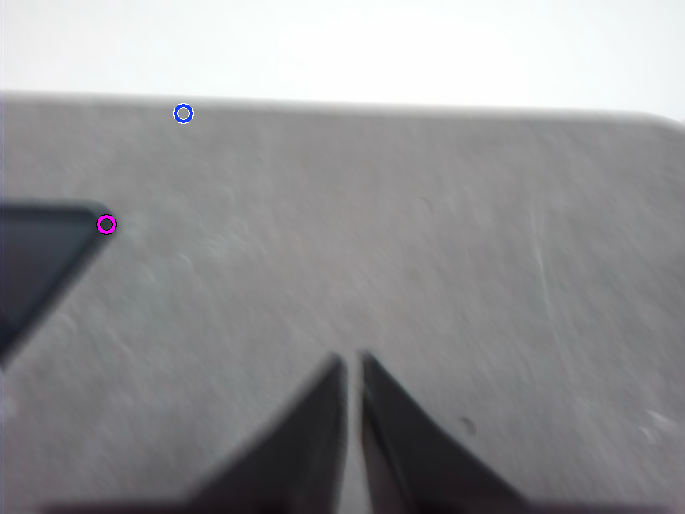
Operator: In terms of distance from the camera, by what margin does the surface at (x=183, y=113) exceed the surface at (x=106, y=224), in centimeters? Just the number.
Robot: 26.1
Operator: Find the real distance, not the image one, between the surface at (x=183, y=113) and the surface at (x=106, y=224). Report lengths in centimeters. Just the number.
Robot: 31.1
